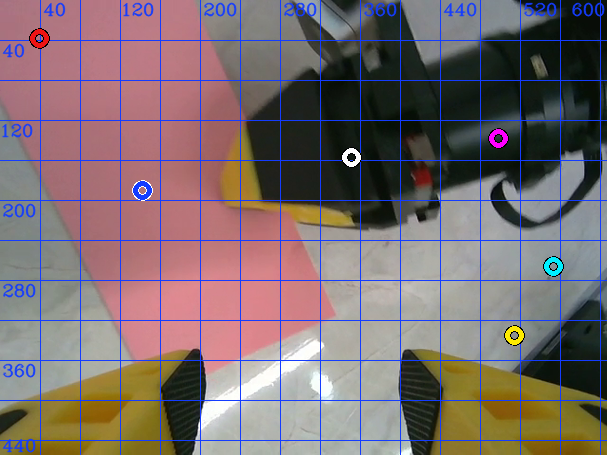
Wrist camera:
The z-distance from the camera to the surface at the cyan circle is 38.1 cm.
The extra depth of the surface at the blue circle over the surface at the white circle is 4.5 cm.
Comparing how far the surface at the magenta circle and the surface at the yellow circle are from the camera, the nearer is the surface at the magenta circle.
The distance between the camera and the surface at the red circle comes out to 17.7 cm.
